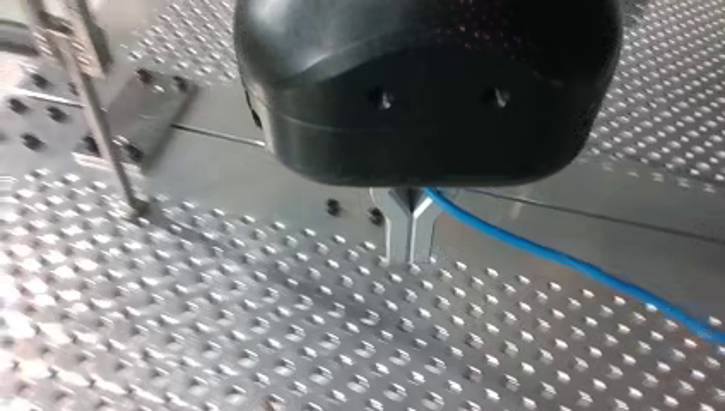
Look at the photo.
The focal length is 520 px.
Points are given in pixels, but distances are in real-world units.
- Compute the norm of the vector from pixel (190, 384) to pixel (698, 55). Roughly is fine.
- about 552 mm
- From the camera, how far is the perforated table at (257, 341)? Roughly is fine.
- about 284 mm
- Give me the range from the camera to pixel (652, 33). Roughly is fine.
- about 545 mm
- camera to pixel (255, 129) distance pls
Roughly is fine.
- about 391 mm
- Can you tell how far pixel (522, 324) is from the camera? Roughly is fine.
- about 309 mm
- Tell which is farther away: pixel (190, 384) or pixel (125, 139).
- pixel (125, 139)
